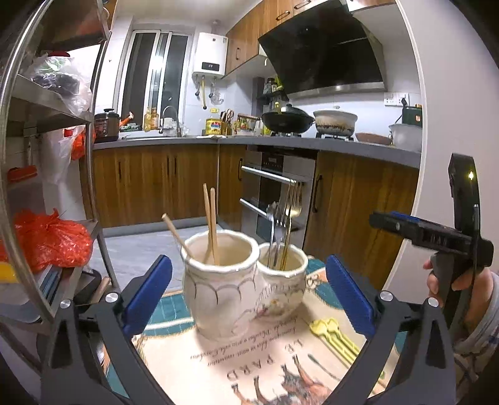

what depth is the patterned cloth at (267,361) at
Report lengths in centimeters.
About 17.9 centimeters.
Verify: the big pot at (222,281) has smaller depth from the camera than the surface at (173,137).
Yes.
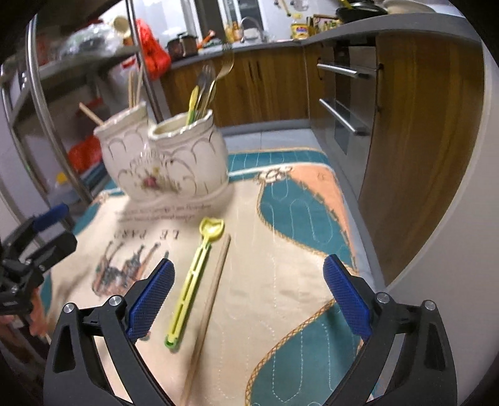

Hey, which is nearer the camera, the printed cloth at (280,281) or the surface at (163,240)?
The printed cloth at (280,281).
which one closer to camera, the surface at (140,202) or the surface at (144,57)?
The surface at (140,202).
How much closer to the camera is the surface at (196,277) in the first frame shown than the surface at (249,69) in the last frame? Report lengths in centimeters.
103.4 centimeters.
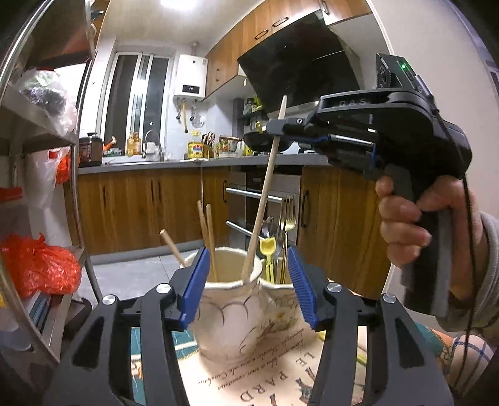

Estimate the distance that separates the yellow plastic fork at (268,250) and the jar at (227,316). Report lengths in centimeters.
About 13.5 centimeters.
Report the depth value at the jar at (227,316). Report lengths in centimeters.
About 15.5 centimeters.
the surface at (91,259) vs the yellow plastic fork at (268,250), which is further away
The surface at (91,259).
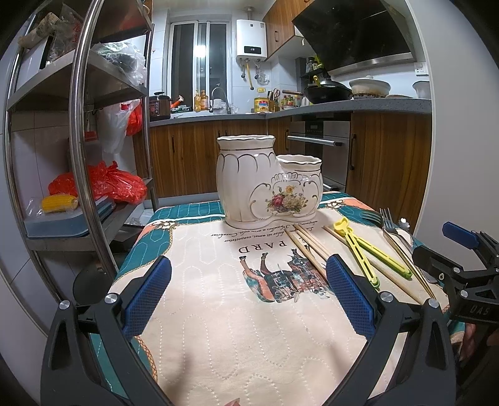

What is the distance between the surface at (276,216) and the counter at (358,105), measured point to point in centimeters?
About 59.4 centimeters.
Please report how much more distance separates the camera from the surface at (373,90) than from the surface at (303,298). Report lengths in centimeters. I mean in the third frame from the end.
About 27.6 centimeters.
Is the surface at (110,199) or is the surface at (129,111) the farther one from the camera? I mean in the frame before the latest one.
The surface at (129,111).
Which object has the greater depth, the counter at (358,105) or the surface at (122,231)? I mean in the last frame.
The surface at (122,231).
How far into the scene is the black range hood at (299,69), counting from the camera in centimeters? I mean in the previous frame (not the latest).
About 101.7 centimeters.
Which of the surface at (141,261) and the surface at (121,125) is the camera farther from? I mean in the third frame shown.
The surface at (121,125).
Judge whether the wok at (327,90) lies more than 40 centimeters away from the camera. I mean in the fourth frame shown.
Yes.
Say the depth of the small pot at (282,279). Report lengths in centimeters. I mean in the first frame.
About 21.9 centimeters.
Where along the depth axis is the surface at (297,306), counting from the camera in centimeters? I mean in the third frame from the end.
About 12.8 centimeters.
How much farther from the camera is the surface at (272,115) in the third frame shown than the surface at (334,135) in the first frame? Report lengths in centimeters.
68.8 centimeters.
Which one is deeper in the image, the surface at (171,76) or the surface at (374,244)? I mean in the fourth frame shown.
The surface at (171,76).
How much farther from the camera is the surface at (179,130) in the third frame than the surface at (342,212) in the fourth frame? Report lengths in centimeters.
157.9 centimeters.
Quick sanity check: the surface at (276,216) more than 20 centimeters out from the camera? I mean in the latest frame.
Yes.
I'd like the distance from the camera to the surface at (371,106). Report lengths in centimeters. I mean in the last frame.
About 50.3 centimeters.
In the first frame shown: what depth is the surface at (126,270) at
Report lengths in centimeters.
About 98.7 centimeters.
